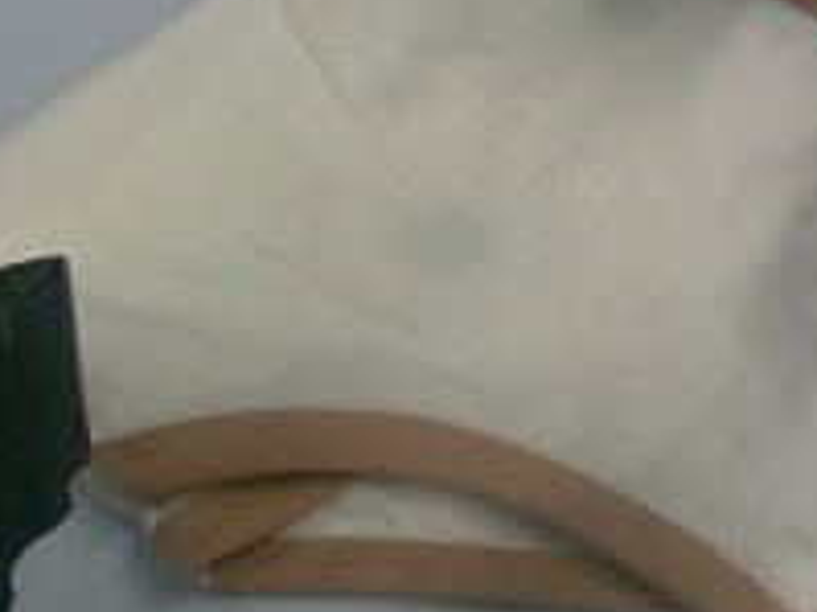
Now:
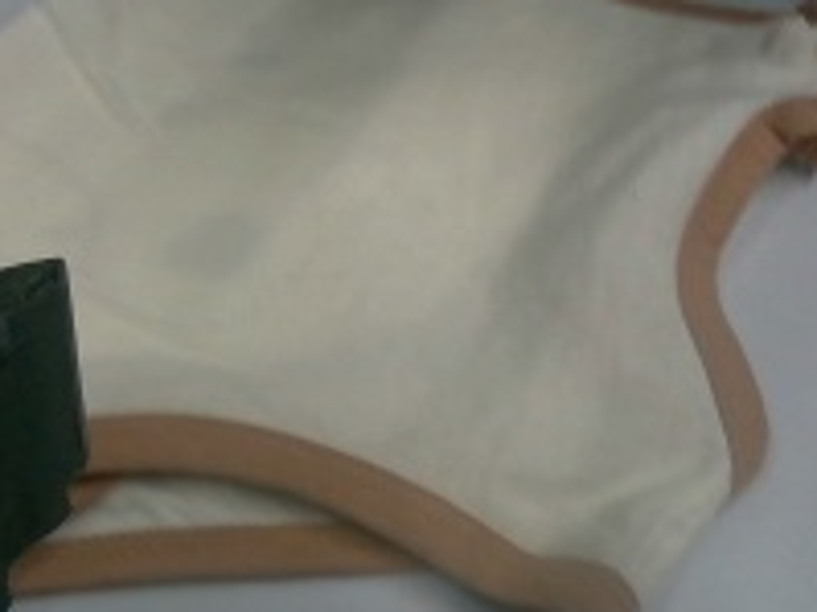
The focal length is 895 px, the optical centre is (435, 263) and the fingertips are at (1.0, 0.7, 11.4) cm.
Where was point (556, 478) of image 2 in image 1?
out of view
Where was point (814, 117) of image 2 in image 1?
out of view
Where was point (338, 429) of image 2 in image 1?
[590, 454]
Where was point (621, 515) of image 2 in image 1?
out of view
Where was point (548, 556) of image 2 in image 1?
out of view
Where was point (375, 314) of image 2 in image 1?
[619, 334]
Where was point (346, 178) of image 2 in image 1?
[577, 184]
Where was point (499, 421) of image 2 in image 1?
[765, 466]
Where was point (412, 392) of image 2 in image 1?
[666, 423]
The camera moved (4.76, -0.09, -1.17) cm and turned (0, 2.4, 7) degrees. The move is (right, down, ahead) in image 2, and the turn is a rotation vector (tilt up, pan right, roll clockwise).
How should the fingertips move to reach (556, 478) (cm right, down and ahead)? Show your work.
Same point in image 1: out of view, so can't triangulate
Depth by eye ≈ 18.6 cm
Right of the camera = (x - centre x) * depth / focal length = (556 - 435) * 18.6 / 895 = 2.5 cm
Down from the camera = (y - centre y) * depth / focal length = (478 - 263) * 18.6 / 895 = 4.5 cm
From the fingertips = (right, down, depth) - fingertips = (2.5, 4.5, 18.6) - (1.0, 0.7, 11.4) = (1.5, 3.8, 7.2) cm
Between the fingers? no
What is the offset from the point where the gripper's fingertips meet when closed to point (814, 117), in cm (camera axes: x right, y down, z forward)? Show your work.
Same point in image 1: out of view, so can't triangulate
Depth by eye ≈ 24.2 cm
Right of the camera = (x - centre x) * depth / focal length = (814 - 435) * 24.2 / 895 = 10.2 cm
Down from the camera = (y - centre y) * depth / focal length = (117 - 263) * 24.2 / 895 = -3.9 cm
From the fingertips = (right, down, depth) - fingertips = (10.2, -3.9, 24.2) - (1.0, 0.7, 11.4) = (9.2, -4.6, 12.8) cm
Between the fingers? no
